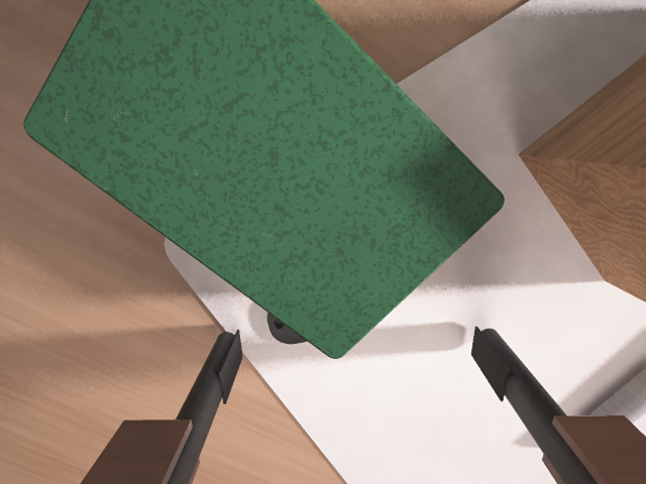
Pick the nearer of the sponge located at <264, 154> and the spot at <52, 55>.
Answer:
The sponge located at <264, 154> is closer to the camera.
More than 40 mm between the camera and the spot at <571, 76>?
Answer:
Yes.
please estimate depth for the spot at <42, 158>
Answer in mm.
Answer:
About 106 mm.
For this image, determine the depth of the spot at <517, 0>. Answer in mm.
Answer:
Somewhere near 92 mm.
